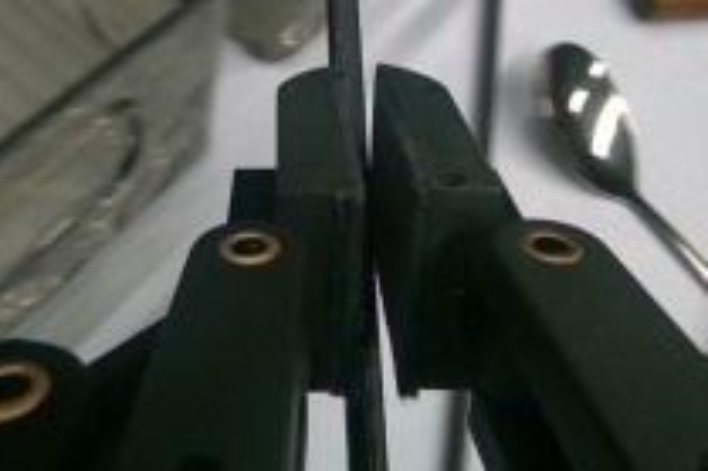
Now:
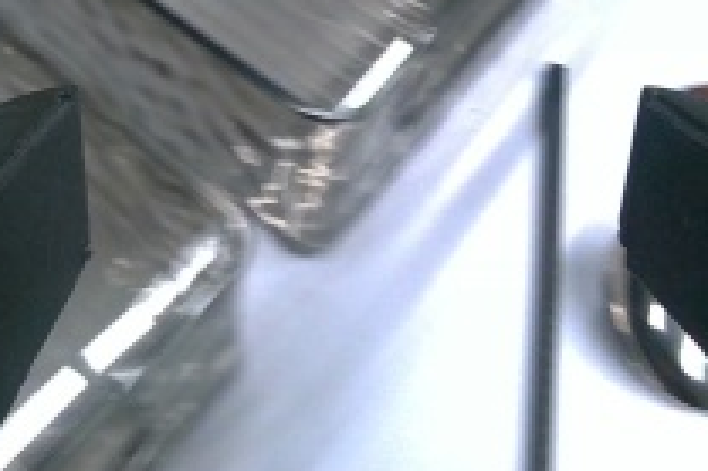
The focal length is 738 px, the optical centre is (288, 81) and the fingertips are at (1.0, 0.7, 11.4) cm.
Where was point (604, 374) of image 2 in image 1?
[531, 167]
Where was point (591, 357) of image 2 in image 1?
[521, 154]
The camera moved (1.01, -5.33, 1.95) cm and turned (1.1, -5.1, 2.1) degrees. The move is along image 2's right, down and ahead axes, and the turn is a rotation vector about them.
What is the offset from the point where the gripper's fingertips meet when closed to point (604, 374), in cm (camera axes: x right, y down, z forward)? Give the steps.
Same point in image 1: (531, 167)
Lens distortion: small
Without the rotation = (531, 167) rotated by (-1.1, 5.1, -2.1) degrees = (610, 174)
Disparity in y = 174 − 374 = -200 px
Pixels from centre = 174 − 81 = 93 px
Depth = (focal length × move down − pixels from centre × move ahead) / disparity = (738 × (-5.33) − 93 × 1.95) / (-200) = (-3933.54 − 181.35) / (-200) = -4114.89 / (-200) = 20.6 cm
Right of the camera = (x − centre x) × depth / focal length = (604 − 288) × 20.6 / 738 = 8.8 cm
Down from the camera = (y − centre y) × depth / focal length = (374 − 81) × 20.6 / 738 = 8.2 cm
Offset = (right, down, depth) − fingertips = (8.8, 8.2, 20.6) − (1.0, 0.7, 11.4) = (7.8, 7.5, 9.2) cm
Between the fingers? no
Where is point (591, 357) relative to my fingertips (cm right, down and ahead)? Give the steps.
Same point in image 1: (521, 154)
Lens distortion: small
Without the rotation = (521, 154) rotated by (-1.1, 5.1, -2.1) degrees = (599, 161)
Disparity in y = 161 − 357 = -196 px
Pixels from centre = 161 − 81 = 80 px
Depth = (focal length × move down − pixels from centre × move ahead) / disparity = (738 × (-5.33) − 80 × 1.95) / (-196) = (-3933.54 − 156) / (-196) = -4089.54 / (-196) = 20.9 cm
Right of the camera = (x − centre x) × depth / focal length = (591 − 288) × 20.9 / 738 = 8.6 cm
Down from the camera = (y − centre y) × depth / focal length = (357 − 81) × 20.9 / 738 = 7.8 cm
Offset = (right, down, depth) − fingertips = (8.6, 7.8, 20.9) − (1.0, 0.7, 11.4) = (7.6, 7.1, 9.5) cm
Between the fingers? no
